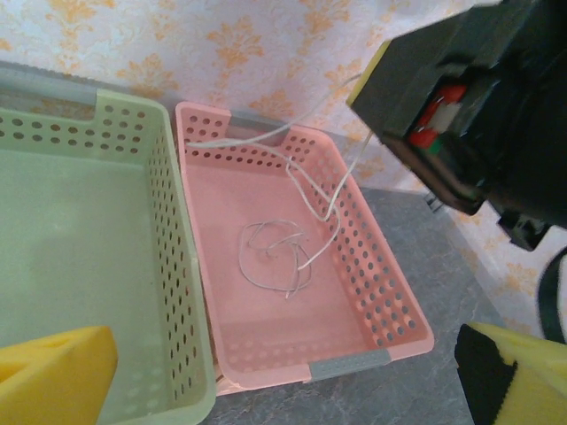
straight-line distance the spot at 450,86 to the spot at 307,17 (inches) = 12
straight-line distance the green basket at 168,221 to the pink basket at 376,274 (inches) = 9
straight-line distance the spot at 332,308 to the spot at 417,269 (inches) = 8
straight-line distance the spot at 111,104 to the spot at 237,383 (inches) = 11
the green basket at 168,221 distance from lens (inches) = 12
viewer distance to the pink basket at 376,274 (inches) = 15
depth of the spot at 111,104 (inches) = 13
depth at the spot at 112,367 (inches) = 4
